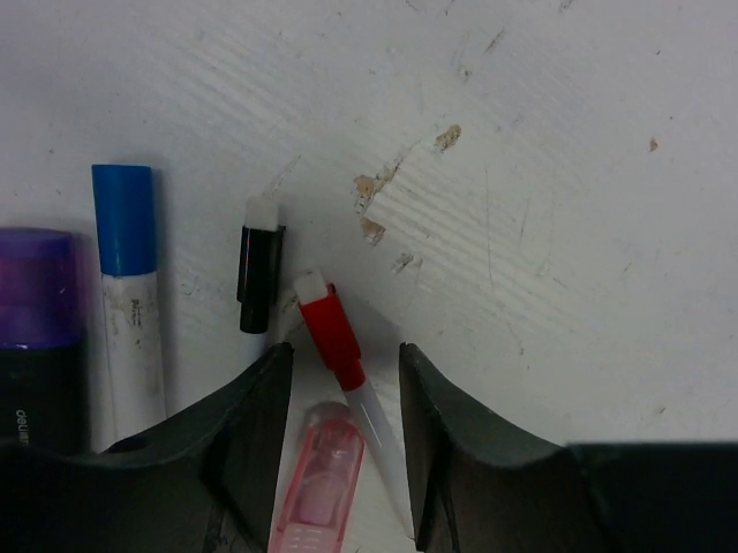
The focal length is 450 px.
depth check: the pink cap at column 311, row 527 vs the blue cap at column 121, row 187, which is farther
pink cap

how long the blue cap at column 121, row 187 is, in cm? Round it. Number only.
3

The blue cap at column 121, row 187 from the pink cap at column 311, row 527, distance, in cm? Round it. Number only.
13

